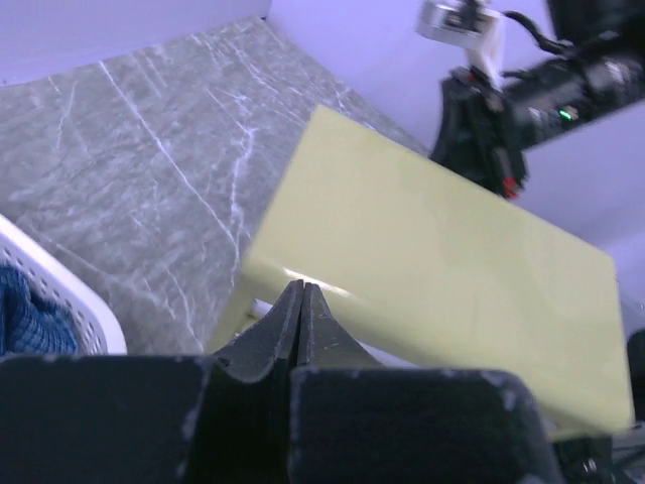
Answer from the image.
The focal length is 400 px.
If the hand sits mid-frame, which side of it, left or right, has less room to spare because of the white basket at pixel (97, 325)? left
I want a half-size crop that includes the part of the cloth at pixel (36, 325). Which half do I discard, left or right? right
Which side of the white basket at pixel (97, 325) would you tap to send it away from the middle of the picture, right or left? right
